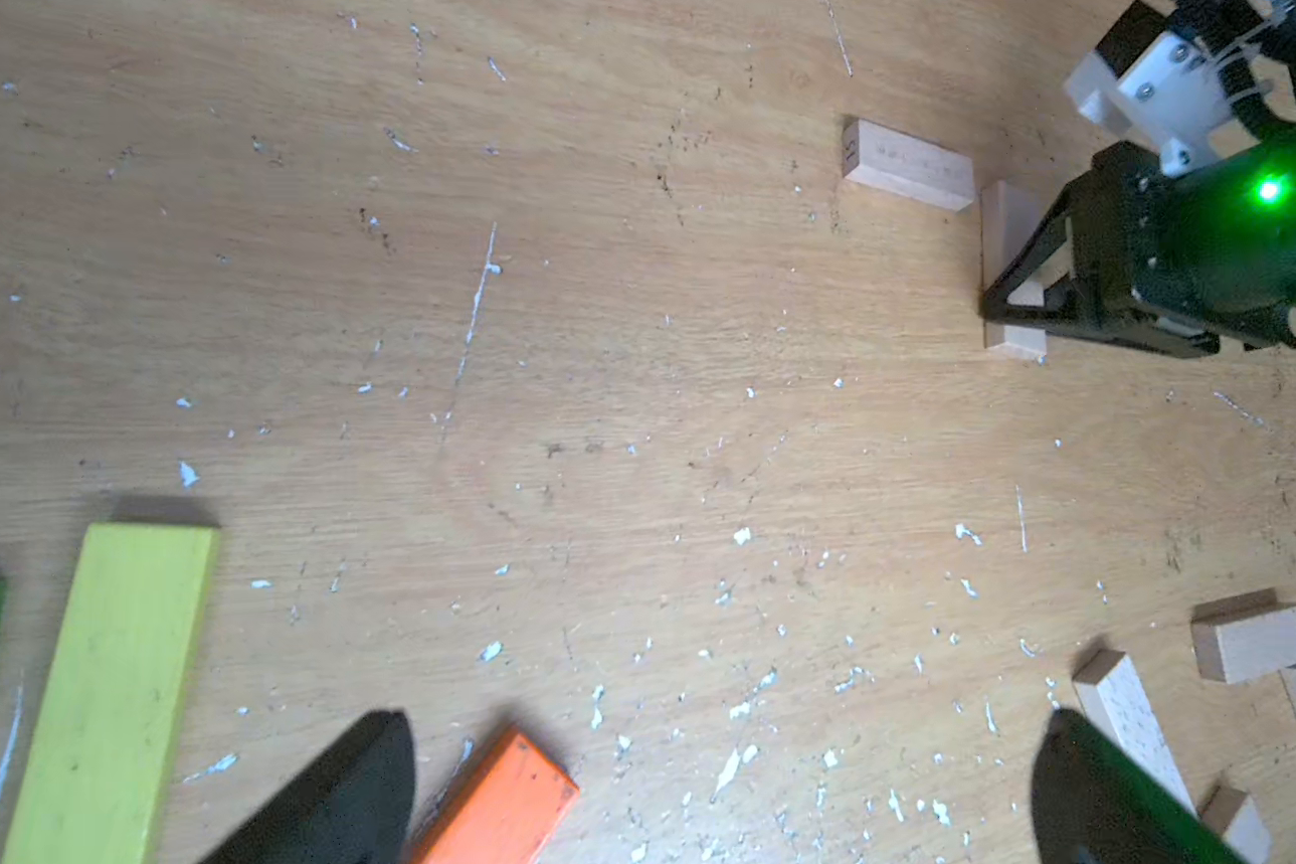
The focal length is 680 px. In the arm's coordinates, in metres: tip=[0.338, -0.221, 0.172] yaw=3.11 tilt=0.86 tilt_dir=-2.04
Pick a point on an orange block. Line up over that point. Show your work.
Orange block: pixel (487, 839)
Going straight down, the gripper lands at: (500, 641)
Gap right in the picture ≈ -0.002 m
Gap up in the picture ≈ -0.052 m
Picture right, in the arm's axes = (cos(yaw), sin(yaw)) = (cos(3.11), sin(3.11)) = (-1.000, 0.032)
Picture up, in the arm's axes = (-sin(yaw), cos(yaw)) = (-0.032, -1.000)
Move = gap right * picture right + gap up * picture up = -0.002 * (-1.000, 0.032) + (-0.052) * (-0.032, -1.000) = (0.004, 0.052) m
Goal = tip + move = (0.338, -0.221) + (0.004, 0.052) = (0.342, -0.169) m
Distance to move = sqrt(0.004^2 + 0.052^2) = 0.052 m
Already lined up (within 0.02 m)? 0.052 >= 0.02, so no
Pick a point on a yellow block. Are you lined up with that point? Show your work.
Yellow block: pixel (112, 704)
Going straight down, the gripper lands at: (500, 641)
Gap right in the picture ≈ -0.103 m
Gap up in the picture ≈ -0.010 m
Picture right, in the arm's axes = (cos(yaw), sin(yaw)) = (cos(3.11), sin(3.11)) = (-1.000, 0.032)
Picture up, in the arm's axes = (-sin(yaw), cos(yaw)) = (-0.032, -1.000)
Move = gap right * picture right + gap up * picture up = -0.103 * (-1.000, 0.032) + (-0.010) * (-0.032, -1.000) = (0.103, 0.007) m
Goal = tip + move = (0.338, -0.221) + (0.103, 0.007) = (0.441, -0.214) m
Distance to move = sqrt(0.103^2 + 0.007^2) = 0.103 m
Lined up (within 0.02 m)? 0.103 >= 0.02, so no
